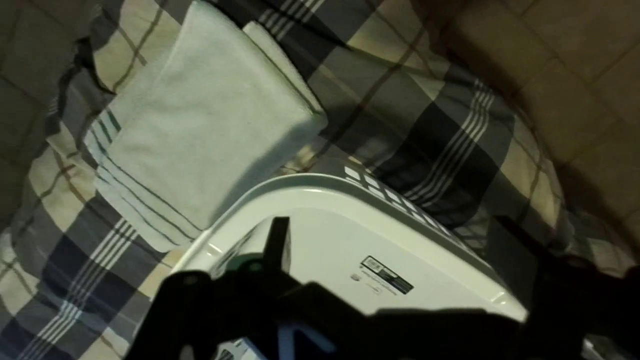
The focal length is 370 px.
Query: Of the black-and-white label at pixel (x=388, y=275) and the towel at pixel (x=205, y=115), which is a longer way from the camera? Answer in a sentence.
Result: From the camera's viewpoint, the farther of the black-and-white label at pixel (x=388, y=275) and the towel at pixel (x=205, y=115) is the black-and-white label.
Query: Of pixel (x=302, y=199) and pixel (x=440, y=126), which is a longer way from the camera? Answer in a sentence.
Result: From the camera's viewpoint, the farther of pixel (x=302, y=199) and pixel (x=440, y=126) is pixel (x=440, y=126).
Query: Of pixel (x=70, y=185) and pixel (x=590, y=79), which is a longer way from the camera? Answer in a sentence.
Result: From the camera's viewpoint, the farther of pixel (x=70, y=185) and pixel (x=590, y=79) is pixel (x=590, y=79).
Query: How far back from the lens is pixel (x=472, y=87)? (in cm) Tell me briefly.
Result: The depth of pixel (x=472, y=87) is 63.0 cm.
